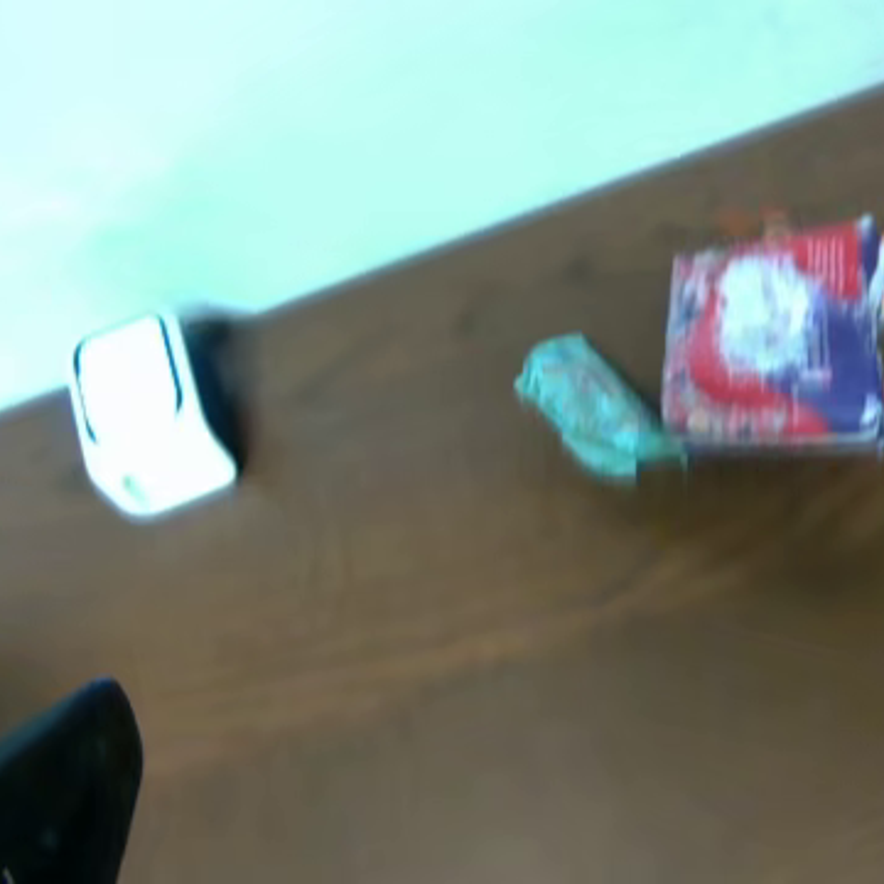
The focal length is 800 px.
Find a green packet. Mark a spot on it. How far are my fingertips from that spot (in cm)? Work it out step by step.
Where the fingertips would meet: at (514, 731), depth ≈ 9.5 cm
Green packet: at (568, 384), depth ≈ 50.6 cm
Forward = object depth − fingertip depth = 50.6 − 9.5 = 41.1 cm
Right of the fingertips ≈ 3.4 cm
Down from the fingertips ≈ -6.9 cm
Total distance = √(forward² + right² + down²) = √(41.1² + 3.4² + (-6.9)²) = 41.8 cm
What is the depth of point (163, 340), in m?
0.55
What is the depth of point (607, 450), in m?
0.49
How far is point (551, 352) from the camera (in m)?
0.53
